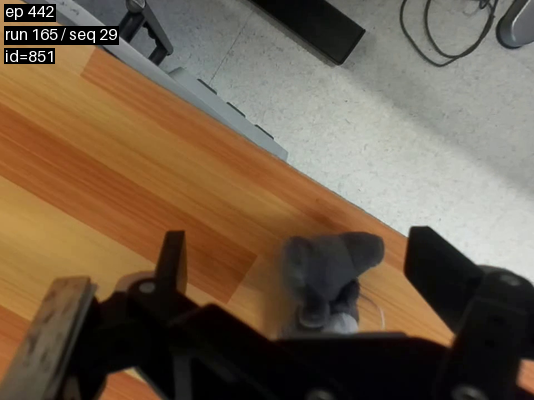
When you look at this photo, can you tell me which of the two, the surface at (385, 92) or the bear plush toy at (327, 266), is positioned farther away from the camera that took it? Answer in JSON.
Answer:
{"value": "surface at (385, 92)"}
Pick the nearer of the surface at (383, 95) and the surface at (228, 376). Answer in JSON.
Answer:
{"value": "surface at (228, 376)"}
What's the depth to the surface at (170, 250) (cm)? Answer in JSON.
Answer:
{"value_cm": 14.4}
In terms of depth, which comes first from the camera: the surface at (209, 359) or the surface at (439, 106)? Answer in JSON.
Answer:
{"value": "surface at (209, 359)"}
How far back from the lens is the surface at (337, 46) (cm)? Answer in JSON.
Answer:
{"value_cm": 79.3}
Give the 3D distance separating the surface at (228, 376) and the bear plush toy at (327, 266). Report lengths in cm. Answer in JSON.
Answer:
{"value_cm": 11.6}
